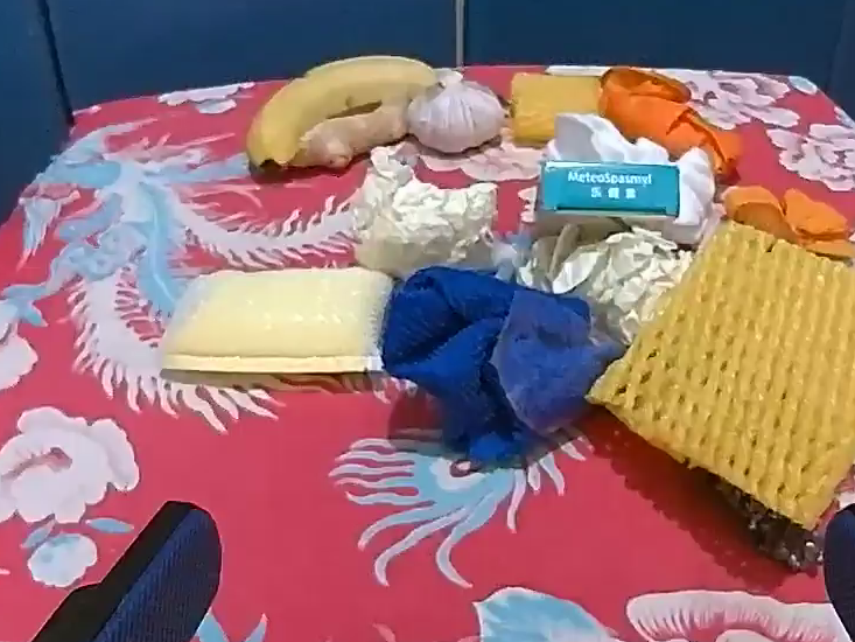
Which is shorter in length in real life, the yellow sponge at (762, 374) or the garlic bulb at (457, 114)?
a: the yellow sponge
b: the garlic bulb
b
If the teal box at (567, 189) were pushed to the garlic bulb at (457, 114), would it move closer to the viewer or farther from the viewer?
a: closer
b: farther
b
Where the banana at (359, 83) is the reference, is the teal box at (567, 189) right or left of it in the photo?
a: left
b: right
b
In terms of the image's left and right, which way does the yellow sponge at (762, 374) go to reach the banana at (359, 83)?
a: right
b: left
b
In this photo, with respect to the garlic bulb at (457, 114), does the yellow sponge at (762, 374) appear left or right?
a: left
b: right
b
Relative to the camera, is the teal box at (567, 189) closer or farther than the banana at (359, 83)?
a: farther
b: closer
b
